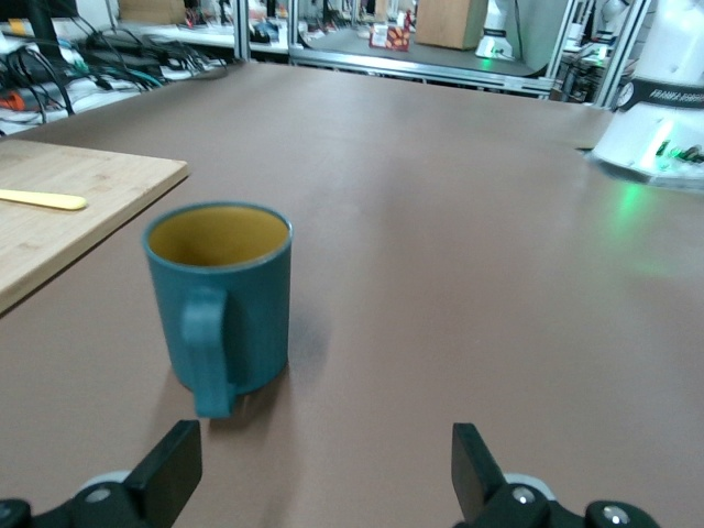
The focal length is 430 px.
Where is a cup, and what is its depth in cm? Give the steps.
Pixel: (218, 255)
Edge pixels: (209, 203), (254, 390)
Size in pixels = √((254 − 209)² + (390 − 203)²) = 192 px
Real size ≈ 12.1 cm
Distance from the camera = focal length × real size ÷ size in pixels = 430 × 12.1 ÷ 192 = 27.1 cm
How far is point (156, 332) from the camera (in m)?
0.299
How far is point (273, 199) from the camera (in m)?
0.507
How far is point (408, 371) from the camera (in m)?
0.291
